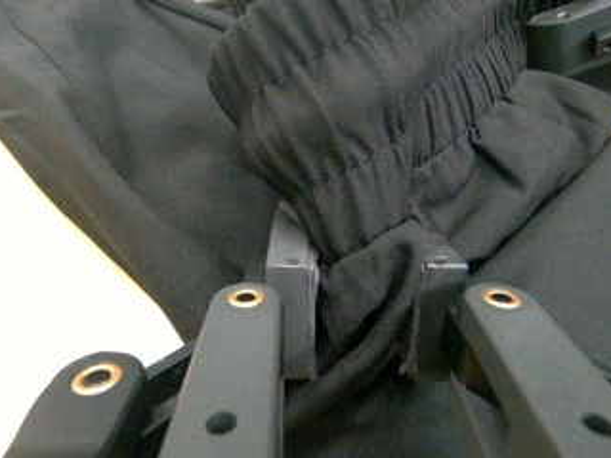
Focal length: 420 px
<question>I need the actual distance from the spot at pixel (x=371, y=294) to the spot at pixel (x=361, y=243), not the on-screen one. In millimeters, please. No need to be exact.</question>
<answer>12 millimeters</answer>
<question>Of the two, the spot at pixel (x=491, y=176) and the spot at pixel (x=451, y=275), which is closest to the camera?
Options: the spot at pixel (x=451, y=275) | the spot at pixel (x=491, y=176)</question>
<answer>the spot at pixel (x=451, y=275)</answer>
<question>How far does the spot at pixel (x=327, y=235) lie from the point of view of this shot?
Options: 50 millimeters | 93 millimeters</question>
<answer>93 millimeters</answer>
